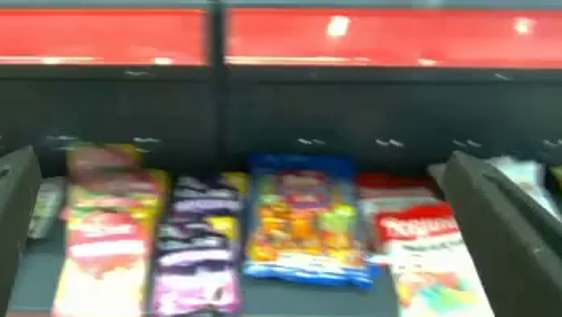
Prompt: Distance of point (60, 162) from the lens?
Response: 823 millimetres

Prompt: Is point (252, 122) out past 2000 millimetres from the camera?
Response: no

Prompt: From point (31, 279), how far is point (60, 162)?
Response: 228 millimetres

